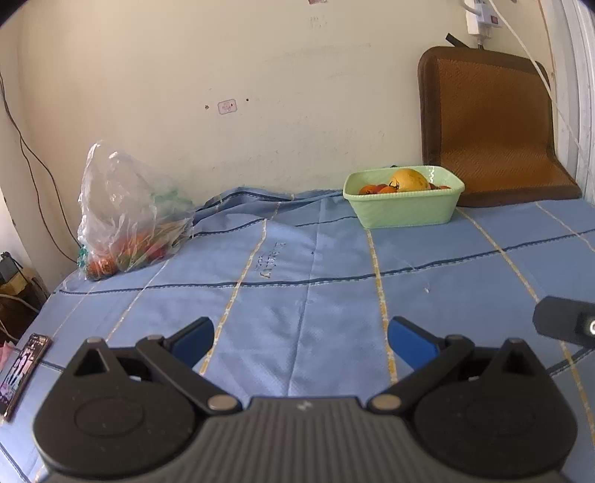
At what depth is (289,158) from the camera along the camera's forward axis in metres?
0.48

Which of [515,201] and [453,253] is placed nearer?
[453,253]

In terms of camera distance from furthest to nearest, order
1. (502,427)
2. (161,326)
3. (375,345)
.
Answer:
(161,326), (375,345), (502,427)

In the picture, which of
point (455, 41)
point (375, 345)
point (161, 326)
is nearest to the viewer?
point (375, 345)

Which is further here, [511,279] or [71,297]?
[71,297]

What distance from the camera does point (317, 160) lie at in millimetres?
482

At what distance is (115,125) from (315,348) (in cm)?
56.3

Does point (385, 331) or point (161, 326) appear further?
point (161, 326)

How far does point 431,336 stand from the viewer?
0.322 ft

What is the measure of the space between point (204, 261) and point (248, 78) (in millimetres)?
317

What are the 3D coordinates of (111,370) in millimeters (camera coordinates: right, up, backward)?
(-58, -34, -63)

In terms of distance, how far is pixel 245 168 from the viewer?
49.0cm

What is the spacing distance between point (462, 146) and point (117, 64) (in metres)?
0.69

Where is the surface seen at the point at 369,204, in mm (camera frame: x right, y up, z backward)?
(82, 65, -341)

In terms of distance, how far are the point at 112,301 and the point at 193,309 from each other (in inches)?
6.37

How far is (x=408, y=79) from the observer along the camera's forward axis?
390 mm

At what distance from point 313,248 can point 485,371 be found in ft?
0.95

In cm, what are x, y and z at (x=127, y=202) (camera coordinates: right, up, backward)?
(-29.0, 8.7, -38.0)

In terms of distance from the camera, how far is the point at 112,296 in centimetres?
33.7

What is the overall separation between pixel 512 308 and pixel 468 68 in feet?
1.38

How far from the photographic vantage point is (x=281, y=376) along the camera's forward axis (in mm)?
193

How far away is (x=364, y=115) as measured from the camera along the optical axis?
1.424ft

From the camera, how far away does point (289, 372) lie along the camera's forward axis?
7.72 inches
